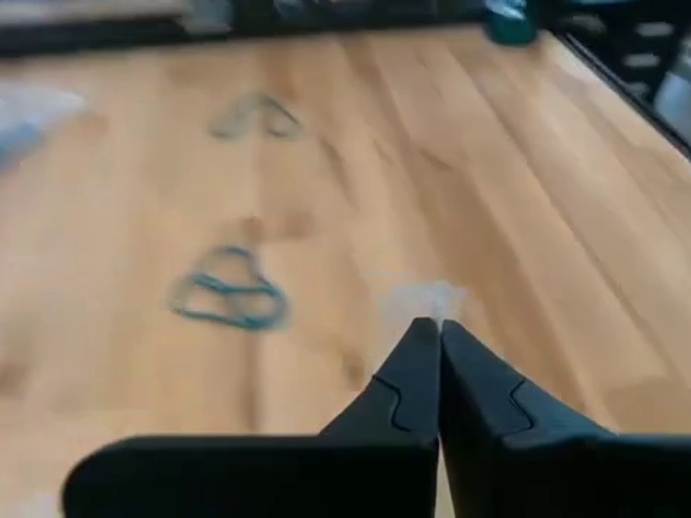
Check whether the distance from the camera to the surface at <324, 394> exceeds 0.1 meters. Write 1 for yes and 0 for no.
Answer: 1
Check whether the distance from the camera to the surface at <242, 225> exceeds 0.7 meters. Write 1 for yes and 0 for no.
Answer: 0
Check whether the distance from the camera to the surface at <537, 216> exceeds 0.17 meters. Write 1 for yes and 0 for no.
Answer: 1
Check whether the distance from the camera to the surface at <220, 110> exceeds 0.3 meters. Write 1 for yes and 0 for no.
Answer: 1
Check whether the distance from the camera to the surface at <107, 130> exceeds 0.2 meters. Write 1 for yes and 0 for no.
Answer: 1
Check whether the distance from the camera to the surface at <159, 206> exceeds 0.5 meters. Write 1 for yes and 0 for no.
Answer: 0
